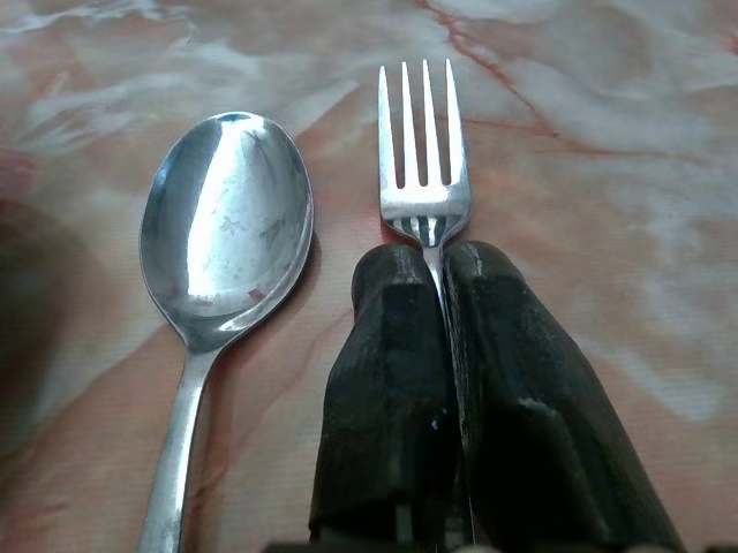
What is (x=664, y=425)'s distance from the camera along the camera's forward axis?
0.09m

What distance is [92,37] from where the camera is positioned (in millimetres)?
179

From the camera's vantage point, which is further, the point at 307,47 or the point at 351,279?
the point at 307,47

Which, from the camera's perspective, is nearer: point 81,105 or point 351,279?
point 351,279

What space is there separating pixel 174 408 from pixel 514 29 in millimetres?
177

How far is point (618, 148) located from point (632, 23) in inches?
3.12

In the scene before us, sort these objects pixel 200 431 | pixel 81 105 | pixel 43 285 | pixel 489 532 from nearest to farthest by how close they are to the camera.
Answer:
1. pixel 489 532
2. pixel 200 431
3. pixel 43 285
4. pixel 81 105

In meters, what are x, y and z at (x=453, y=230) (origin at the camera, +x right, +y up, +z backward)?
(0.022, 0.010, -0.123)

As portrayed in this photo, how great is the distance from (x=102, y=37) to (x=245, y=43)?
5.6 centimetres

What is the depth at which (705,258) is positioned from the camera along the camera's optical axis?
0.382ft

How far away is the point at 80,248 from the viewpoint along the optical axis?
0.12 metres

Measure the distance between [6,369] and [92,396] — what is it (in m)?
0.02

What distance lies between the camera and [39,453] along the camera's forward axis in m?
0.09

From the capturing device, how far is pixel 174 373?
0.10 m

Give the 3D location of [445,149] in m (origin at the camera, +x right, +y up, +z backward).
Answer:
(0.022, 0.035, -0.135)

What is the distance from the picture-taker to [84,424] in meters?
0.09

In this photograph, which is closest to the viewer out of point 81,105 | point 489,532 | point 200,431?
point 489,532

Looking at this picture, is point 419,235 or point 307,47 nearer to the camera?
point 419,235

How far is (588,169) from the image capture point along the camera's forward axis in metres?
0.14

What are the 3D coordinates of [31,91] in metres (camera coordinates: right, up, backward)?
(-0.115, 0.061, -0.159)

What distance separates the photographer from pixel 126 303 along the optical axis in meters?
0.11

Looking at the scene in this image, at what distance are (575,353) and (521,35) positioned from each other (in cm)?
15.1
